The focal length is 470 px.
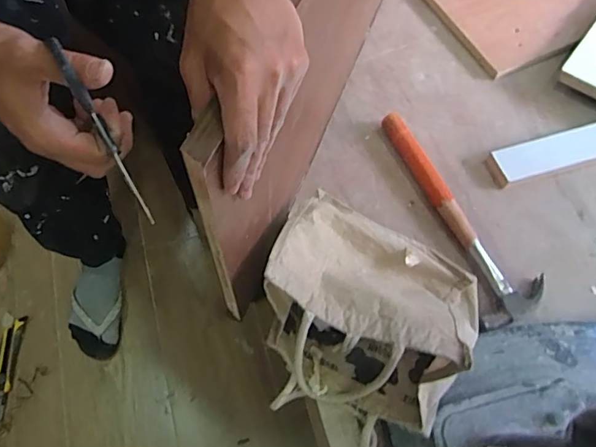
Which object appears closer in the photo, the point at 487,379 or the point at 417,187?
the point at 487,379

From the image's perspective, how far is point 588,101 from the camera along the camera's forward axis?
74.9cm

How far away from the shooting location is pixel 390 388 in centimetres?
53.4

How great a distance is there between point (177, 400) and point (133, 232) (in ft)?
1.229

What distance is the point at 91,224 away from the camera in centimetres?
81.7

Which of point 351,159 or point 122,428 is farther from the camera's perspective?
point 122,428

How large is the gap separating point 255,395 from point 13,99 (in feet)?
2.428

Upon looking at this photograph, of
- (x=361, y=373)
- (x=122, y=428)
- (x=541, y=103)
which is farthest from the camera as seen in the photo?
(x=122, y=428)

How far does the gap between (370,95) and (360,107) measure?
0.031 m

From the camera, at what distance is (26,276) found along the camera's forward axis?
0.983m

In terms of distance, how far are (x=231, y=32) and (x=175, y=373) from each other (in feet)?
2.564

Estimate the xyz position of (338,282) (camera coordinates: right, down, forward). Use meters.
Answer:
(0.042, 0.063, 0.504)

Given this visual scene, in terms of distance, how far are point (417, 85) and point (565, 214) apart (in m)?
0.291

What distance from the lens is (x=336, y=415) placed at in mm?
515

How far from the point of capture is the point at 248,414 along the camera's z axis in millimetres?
893

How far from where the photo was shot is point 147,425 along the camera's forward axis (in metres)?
0.880

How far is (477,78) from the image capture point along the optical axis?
0.784 m

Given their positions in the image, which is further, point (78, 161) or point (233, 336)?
point (233, 336)

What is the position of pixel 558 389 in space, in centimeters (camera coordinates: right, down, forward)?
(27.5, 17.6, 52.0)

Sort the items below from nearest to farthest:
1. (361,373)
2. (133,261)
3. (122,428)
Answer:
(361,373) → (122,428) → (133,261)

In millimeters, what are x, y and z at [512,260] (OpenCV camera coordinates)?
(282, 49, 646)

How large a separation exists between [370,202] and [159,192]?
567 mm

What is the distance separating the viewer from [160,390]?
90.7 cm
